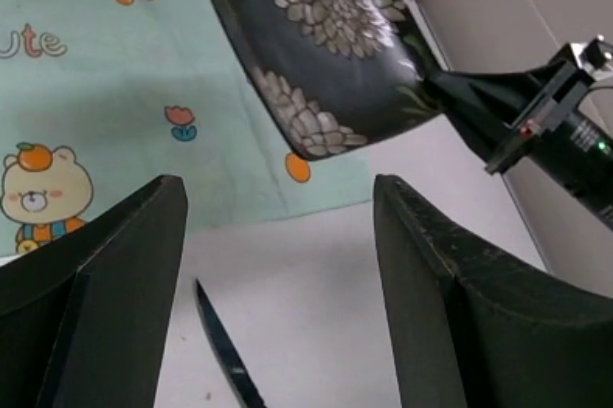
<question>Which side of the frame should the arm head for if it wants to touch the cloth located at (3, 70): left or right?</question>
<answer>left</answer>
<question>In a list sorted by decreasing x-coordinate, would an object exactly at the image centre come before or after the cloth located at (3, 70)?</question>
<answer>before</answer>
